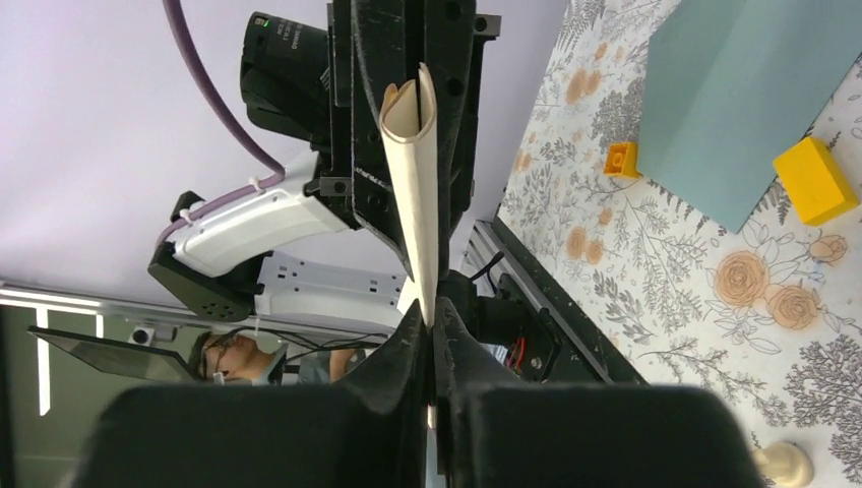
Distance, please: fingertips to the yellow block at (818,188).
25.6 cm
